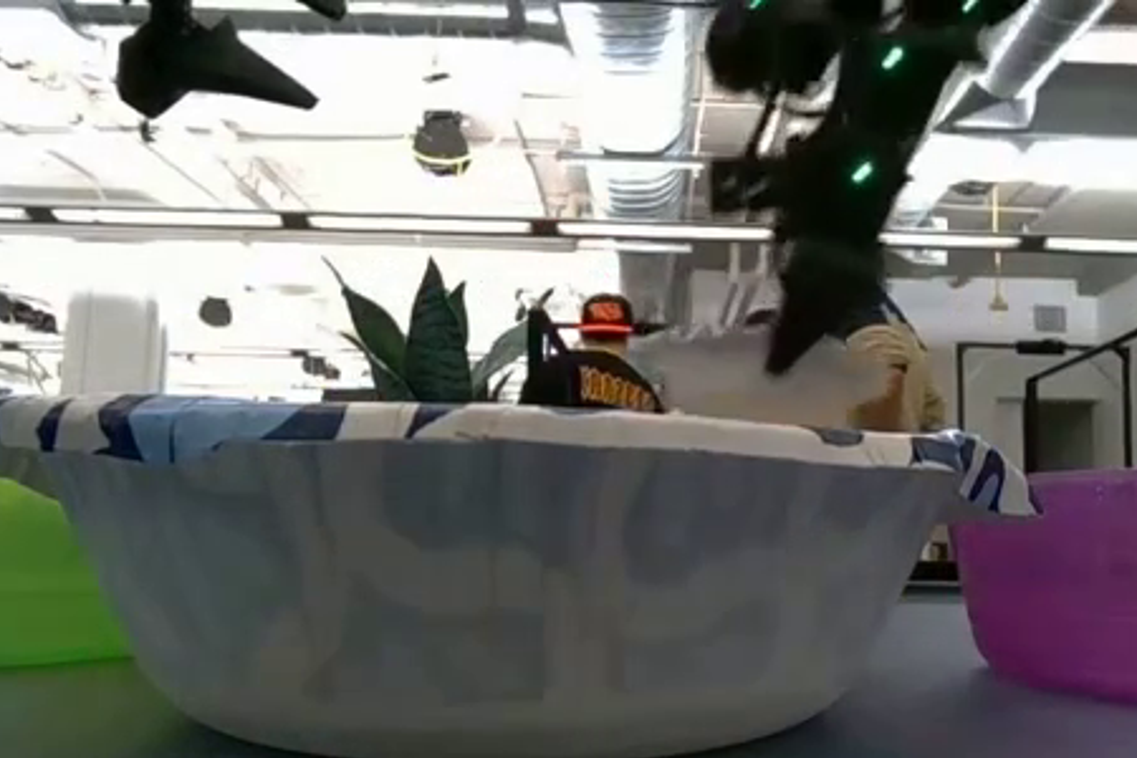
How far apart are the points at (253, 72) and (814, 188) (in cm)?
33.6
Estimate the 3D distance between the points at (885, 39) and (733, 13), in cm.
8.6
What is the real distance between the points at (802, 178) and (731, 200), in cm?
4.3
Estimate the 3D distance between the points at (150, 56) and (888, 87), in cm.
41.8
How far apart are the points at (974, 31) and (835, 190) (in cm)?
10.3
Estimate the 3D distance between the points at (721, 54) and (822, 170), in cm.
9.0
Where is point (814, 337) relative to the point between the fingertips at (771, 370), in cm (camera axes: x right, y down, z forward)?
2.3, -1.7, -2.9
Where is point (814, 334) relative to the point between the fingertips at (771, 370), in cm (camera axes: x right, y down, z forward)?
2.3, -1.9, -3.0
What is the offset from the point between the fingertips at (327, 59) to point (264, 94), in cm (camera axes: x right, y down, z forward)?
-4.1, 1.6, 1.0
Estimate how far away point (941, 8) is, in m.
0.45
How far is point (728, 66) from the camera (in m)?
0.48
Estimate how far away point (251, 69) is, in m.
0.49
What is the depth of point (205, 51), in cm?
47.7
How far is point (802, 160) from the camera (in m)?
0.46
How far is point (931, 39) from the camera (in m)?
0.43
